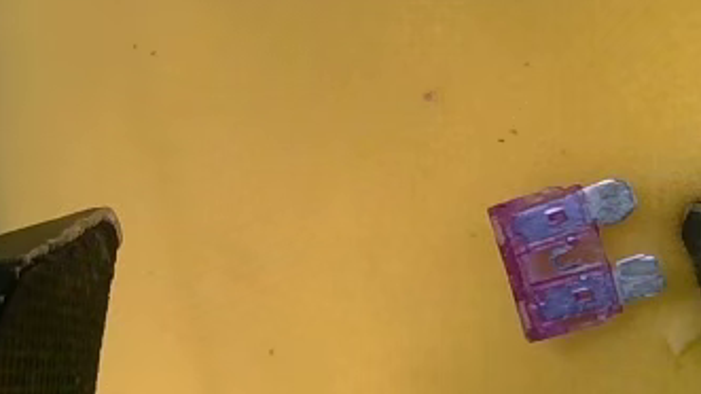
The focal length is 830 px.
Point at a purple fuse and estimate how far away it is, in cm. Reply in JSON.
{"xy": [566, 280], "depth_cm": 10.2}
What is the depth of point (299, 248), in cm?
14.2
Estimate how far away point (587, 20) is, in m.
0.106
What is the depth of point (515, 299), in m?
0.105
